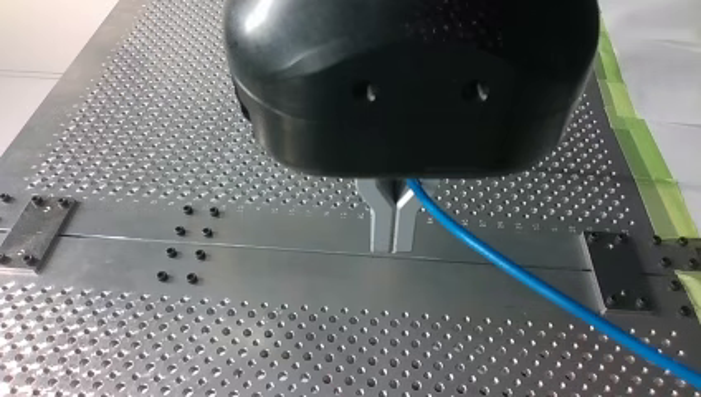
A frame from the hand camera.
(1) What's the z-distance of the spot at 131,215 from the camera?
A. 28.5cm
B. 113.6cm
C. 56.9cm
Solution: C.
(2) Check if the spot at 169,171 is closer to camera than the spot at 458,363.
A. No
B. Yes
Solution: A.
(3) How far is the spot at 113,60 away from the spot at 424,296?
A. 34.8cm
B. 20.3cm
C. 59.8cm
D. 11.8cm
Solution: C.
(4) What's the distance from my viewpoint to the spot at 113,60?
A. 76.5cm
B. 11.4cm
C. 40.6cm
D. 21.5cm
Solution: A.
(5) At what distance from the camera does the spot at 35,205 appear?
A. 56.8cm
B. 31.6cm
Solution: A.
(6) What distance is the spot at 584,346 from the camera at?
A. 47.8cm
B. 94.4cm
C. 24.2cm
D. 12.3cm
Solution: A.
